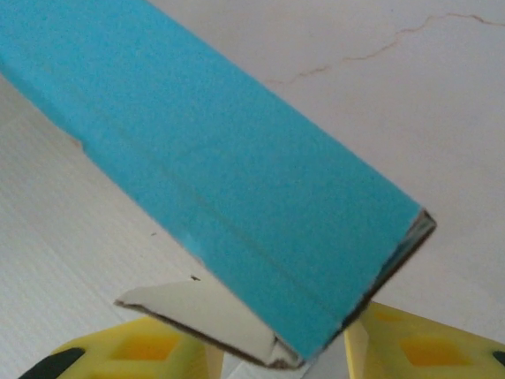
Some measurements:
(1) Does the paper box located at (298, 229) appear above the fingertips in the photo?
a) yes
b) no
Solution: a
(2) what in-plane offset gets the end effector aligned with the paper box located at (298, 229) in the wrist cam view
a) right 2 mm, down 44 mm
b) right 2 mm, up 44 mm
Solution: b
